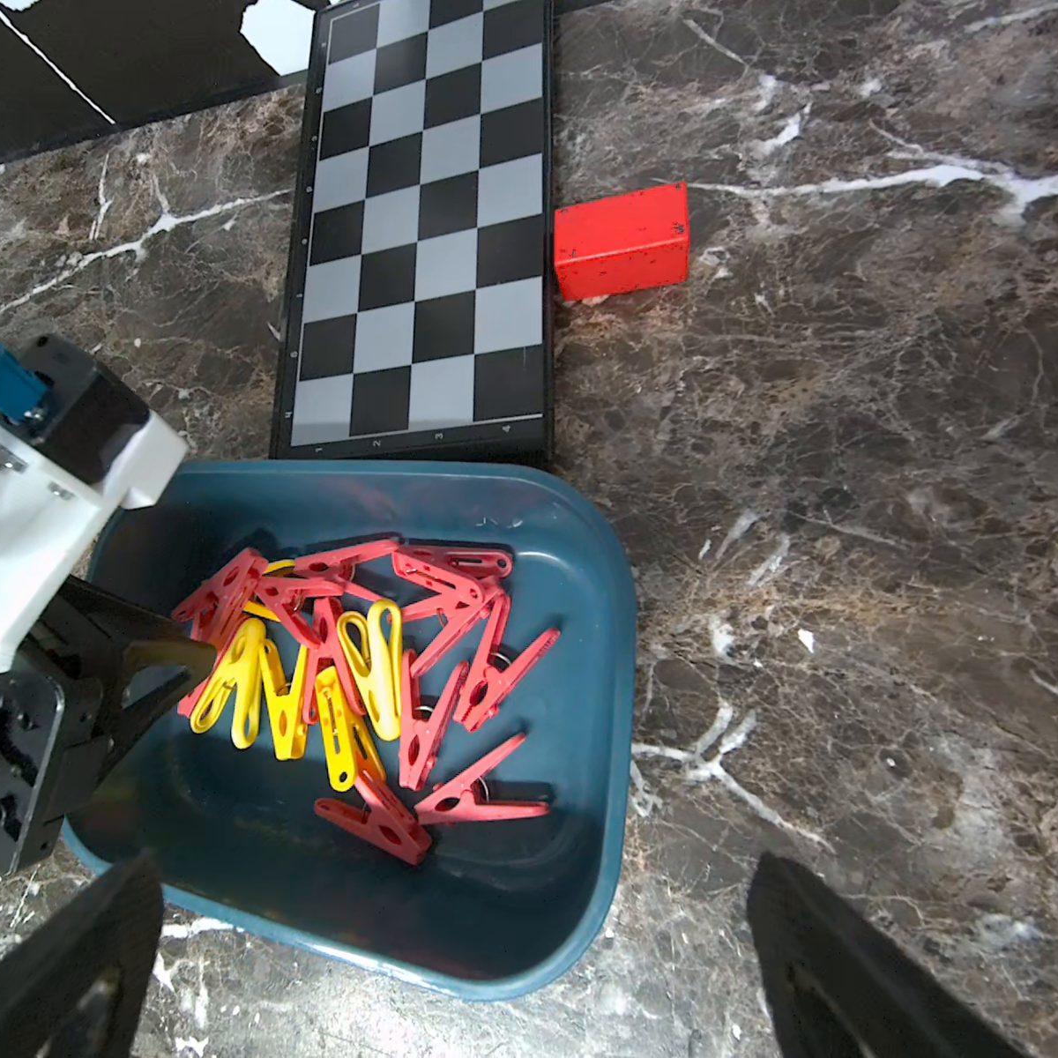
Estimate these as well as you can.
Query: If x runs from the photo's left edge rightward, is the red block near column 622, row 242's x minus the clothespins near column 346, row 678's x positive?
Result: yes
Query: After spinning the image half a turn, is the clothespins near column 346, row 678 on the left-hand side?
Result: no
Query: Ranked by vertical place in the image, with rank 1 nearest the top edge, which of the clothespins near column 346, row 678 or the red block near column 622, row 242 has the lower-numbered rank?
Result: the red block
